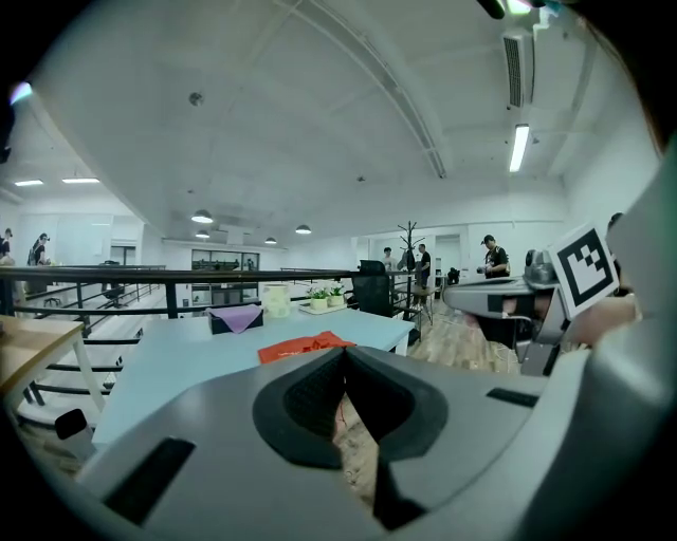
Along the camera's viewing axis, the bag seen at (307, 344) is 0.52 m out.
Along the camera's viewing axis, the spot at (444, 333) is 2.33 m out.
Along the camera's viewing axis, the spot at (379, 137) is 2.47 m out.
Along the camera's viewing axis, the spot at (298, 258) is 6.03 m out.
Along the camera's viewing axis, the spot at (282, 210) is 5.37 m out.
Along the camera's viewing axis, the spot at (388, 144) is 2.61 m out.
